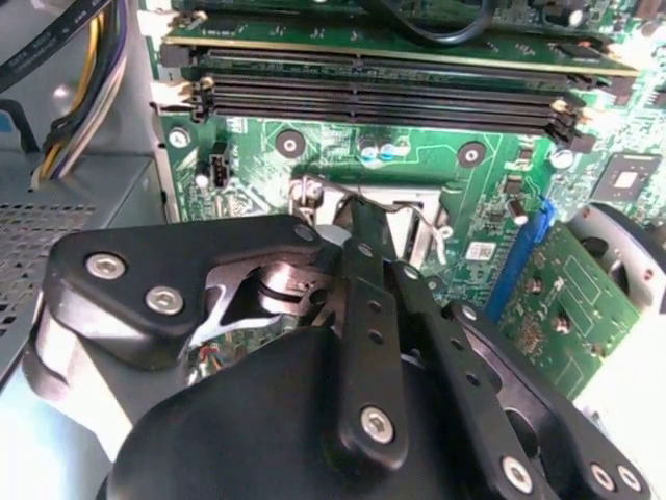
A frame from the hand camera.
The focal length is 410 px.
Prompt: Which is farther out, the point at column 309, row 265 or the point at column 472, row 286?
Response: The point at column 472, row 286, by depth.

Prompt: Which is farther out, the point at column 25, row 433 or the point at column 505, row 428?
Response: The point at column 25, row 433, by depth.

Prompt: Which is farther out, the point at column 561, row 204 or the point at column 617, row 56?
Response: The point at column 561, row 204, by depth.

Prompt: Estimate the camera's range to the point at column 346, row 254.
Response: Maybe 4.5 inches.

